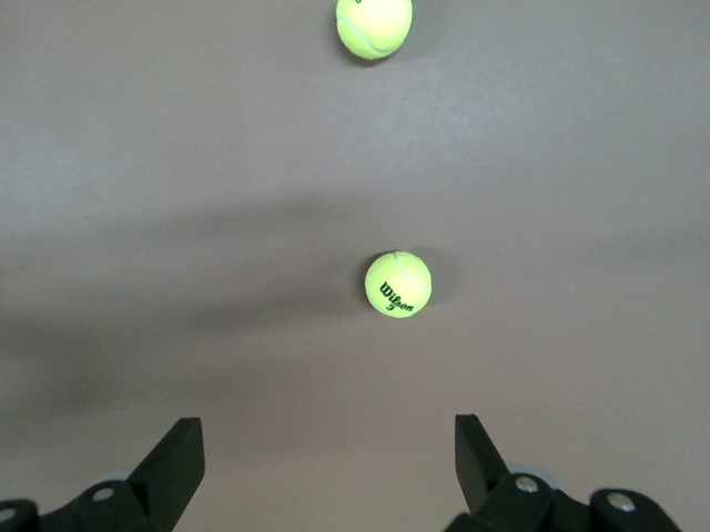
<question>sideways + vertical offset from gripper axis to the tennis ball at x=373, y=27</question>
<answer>right: 1.0in / up: 9.5in</answer>
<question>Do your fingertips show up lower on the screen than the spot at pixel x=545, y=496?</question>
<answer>no</answer>
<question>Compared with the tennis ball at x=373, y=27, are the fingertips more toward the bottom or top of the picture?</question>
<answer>bottom</answer>
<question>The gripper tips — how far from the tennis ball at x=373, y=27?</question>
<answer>13.1in</answer>
